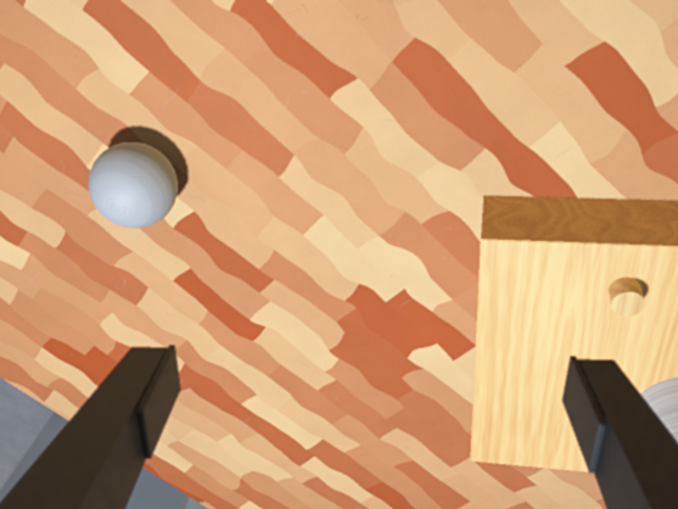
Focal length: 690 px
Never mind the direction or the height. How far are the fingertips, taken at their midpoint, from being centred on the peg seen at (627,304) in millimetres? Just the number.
118
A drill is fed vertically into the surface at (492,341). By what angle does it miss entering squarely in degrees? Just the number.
0
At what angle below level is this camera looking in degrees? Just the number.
53
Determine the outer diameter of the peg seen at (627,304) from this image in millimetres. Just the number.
13
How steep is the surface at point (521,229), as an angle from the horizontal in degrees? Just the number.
90
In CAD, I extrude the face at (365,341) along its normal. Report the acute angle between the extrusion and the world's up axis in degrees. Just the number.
0
